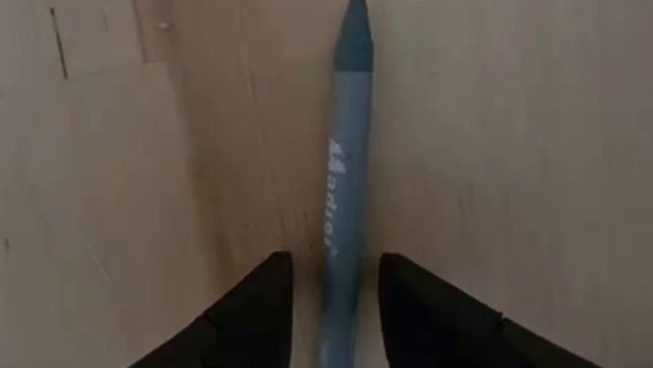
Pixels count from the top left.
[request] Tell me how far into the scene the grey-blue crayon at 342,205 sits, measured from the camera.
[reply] 108mm or so.
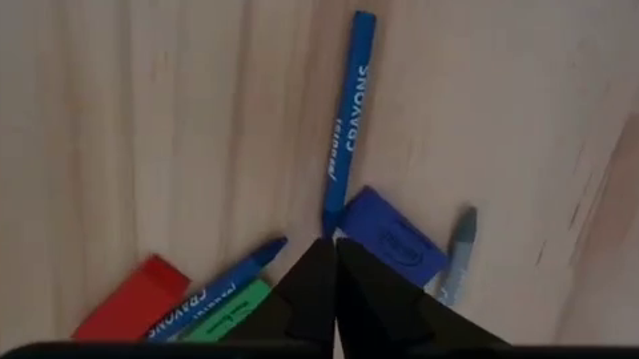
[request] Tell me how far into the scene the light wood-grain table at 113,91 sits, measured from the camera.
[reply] 149mm or so.
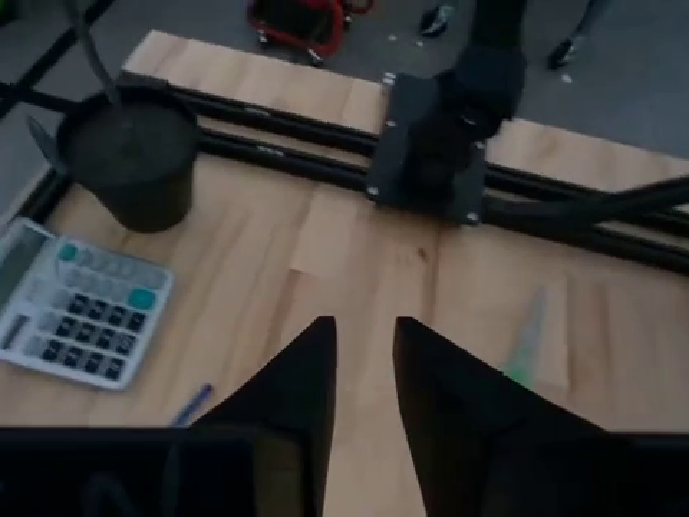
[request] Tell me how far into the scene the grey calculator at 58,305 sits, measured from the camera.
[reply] 385mm or so.
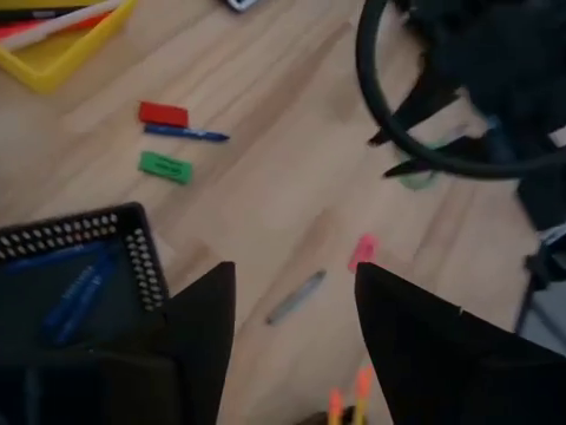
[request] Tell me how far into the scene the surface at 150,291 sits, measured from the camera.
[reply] 312mm or so.
